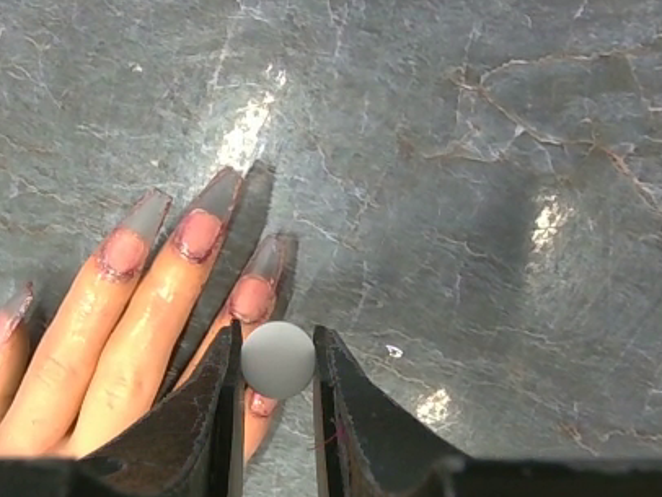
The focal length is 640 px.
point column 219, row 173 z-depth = 167 mm
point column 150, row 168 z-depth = 176 mm
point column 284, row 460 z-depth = 188 mm
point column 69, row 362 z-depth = 162 mm
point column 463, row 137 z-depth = 156 mm
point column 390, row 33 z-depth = 154 mm
